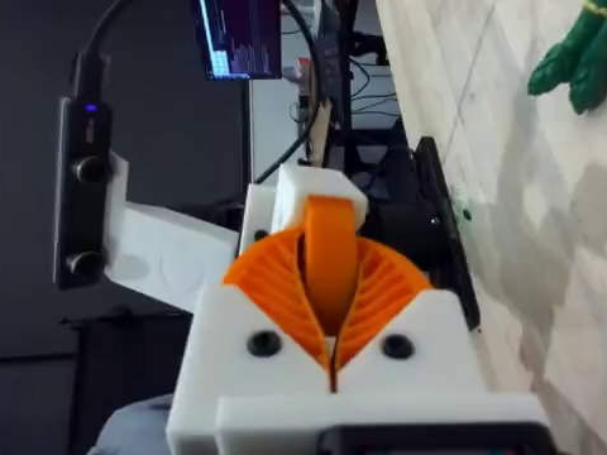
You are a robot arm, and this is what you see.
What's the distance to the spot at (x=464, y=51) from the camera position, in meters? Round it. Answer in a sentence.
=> The spot at (x=464, y=51) is at a depth of 0.4 m.
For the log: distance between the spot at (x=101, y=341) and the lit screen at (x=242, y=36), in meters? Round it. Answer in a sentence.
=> In the real scene, the spot at (x=101, y=341) and the lit screen at (x=242, y=36) are separated by 1.4 m, point to point.
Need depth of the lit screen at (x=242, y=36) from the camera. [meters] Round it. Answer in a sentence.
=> The range from the camera to the lit screen at (x=242, y=36) is 2.1 m.
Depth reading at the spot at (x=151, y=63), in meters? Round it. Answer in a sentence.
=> The camera is separated from the spot at (x=151, y=63) by 2.9 m.
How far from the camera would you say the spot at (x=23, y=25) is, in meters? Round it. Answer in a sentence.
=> The distance between the lens and the spot at (x=23, y=25) is 2.7 m.
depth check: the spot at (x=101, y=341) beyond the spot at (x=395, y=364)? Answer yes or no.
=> yes
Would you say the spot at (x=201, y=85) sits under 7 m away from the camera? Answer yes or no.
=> yes
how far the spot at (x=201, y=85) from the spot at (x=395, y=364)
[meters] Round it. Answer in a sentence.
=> The direct distance between the spot at (x=201, y=85) and the spot at (x=395, y=364) works out to 3.0 m.
